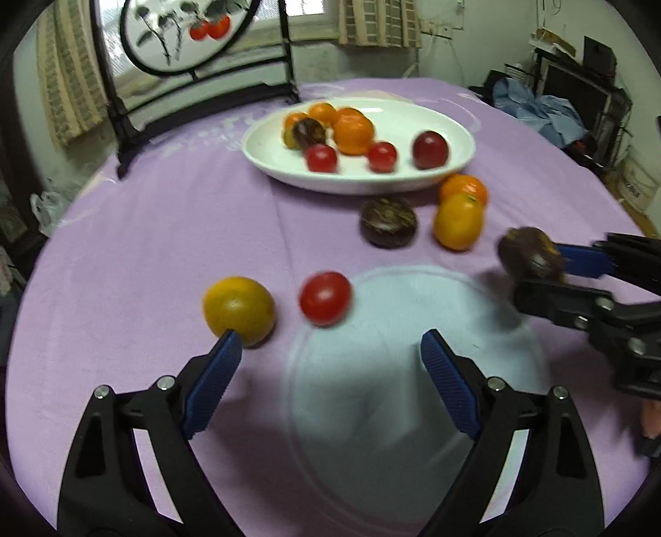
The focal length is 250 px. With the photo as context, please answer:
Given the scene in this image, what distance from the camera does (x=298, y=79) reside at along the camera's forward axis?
2.819 ft

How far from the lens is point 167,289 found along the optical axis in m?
0.16

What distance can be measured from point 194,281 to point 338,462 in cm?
14.8

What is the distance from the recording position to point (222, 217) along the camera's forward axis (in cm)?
20.6

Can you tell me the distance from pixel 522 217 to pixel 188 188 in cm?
35.0

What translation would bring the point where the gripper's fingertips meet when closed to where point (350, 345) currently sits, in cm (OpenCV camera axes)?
(1.1, 1.1, 0.3)

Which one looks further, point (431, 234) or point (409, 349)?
point (431, 234)

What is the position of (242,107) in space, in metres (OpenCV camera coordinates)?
(-0.172, -0.304, 0.408)

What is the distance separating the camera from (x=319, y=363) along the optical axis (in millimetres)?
128

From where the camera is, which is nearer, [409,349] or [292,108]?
[409,349]

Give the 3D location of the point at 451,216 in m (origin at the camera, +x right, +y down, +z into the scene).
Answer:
(0.082, -0.031, 0.157)

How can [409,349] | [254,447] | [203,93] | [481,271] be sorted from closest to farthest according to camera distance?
[254,447] → [409,349] → [481,271] → [203,93]

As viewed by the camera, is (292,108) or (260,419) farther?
(292,108)

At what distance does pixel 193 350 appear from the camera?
0.434 ft

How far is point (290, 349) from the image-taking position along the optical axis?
13.4cm

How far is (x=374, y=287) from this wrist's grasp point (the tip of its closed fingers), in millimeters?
42

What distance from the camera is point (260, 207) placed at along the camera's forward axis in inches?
8.24

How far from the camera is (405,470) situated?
87 millimetres

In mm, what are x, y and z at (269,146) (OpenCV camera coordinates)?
(-71, -137, 272)

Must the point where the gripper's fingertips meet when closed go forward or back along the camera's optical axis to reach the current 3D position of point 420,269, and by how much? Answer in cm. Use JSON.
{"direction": "forward", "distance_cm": 3.2}

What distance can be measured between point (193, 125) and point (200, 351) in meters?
0.46

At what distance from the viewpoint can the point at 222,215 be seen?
20.7 centimetres

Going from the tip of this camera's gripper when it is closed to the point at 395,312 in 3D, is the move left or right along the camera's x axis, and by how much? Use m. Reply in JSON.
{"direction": "right", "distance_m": 0.038}

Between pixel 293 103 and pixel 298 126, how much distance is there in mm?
187

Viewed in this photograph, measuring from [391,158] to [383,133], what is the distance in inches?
4.32

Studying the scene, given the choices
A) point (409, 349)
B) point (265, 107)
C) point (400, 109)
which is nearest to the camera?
point (409, 349)

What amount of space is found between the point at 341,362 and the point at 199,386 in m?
0.08
